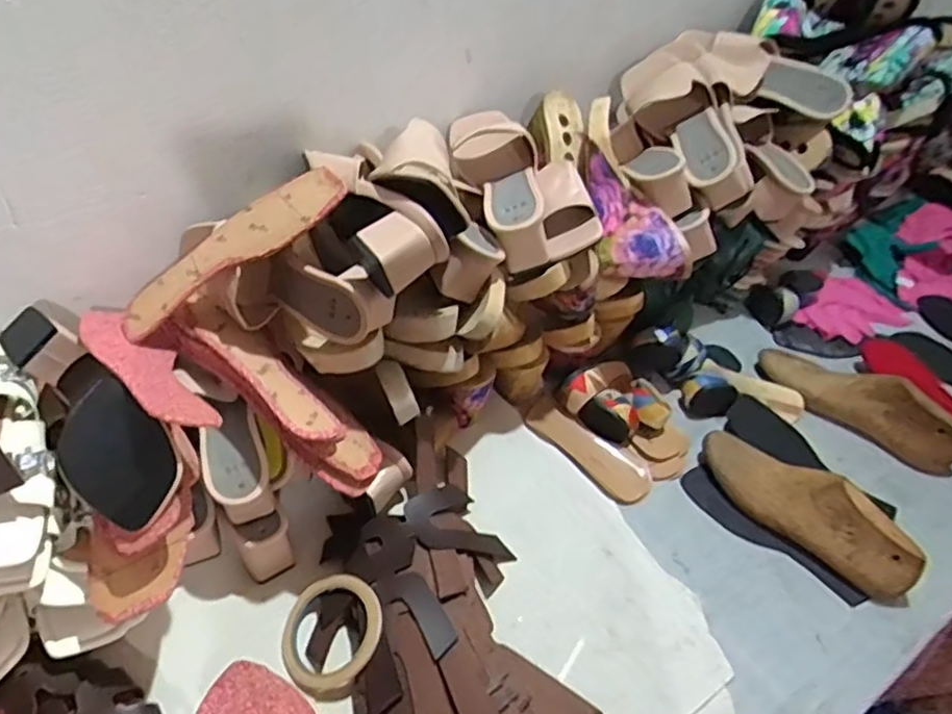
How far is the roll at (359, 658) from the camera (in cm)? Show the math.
Opposite edges: (331, 574), (331, 700)
Real size: about 11.6 cm
Size in pixels = 700 - 574 = 126 px
Focal length: about 670 px
Depth = focal length * real size / size in pixels = 670 * 11.6 / 126 = 61.7 cm
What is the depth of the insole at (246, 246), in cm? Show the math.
Opposite edges: (123, 321), (340, 177)
Real size: about 23.7 cm
Size in pixels = sqrt((340 - 123)^2 + (321 - 177)^2) = 260 px
Depth = focal length * real size / size in pixels = 670 * 23.7 / 260 = 61.1 cm
